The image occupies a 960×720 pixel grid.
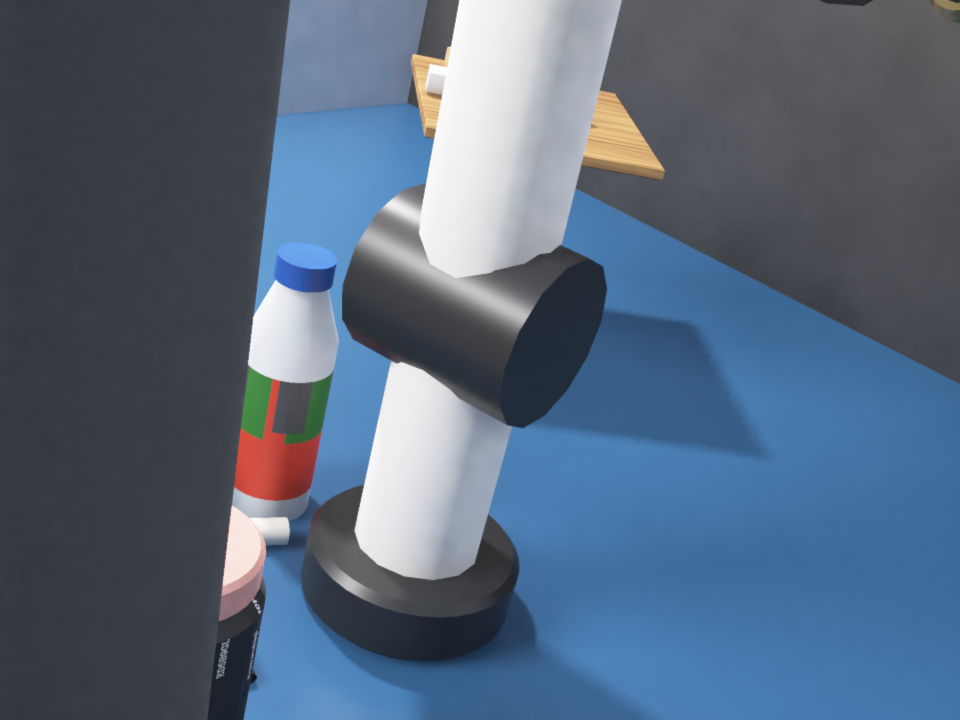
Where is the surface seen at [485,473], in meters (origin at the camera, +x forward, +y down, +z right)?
(0.584, 0.053, 0.003)

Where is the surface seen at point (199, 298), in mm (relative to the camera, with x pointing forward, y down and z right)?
(162, -8, -36)

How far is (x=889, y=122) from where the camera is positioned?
41.00 inches

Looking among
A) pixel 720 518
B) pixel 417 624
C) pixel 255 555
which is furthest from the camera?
pixel 720 518

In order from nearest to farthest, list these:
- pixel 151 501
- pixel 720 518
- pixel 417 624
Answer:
pixel 151 501 → pixel 417 624 → pixel 720 518

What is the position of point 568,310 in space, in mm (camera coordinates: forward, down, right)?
(545, -22, 39)

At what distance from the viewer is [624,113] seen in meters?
0.906

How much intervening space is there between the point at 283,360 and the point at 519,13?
0.231m

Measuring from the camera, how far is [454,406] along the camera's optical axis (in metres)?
0.558

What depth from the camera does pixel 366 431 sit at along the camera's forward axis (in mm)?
776

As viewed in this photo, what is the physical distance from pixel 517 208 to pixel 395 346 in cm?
8.7

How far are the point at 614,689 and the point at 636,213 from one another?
2.262ft

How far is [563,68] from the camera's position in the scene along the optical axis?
0.484m

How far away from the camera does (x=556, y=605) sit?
666 millimetres

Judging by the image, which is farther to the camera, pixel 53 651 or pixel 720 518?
pixel 720 518

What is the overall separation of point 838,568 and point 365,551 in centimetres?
31.2

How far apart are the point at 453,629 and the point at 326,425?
214 mm

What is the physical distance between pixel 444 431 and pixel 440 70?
0.354 meters

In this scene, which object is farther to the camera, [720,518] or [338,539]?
[720,518]

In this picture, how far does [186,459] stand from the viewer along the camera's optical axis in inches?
6.89

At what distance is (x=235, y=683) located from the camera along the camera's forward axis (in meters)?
0.429

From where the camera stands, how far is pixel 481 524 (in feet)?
1.995
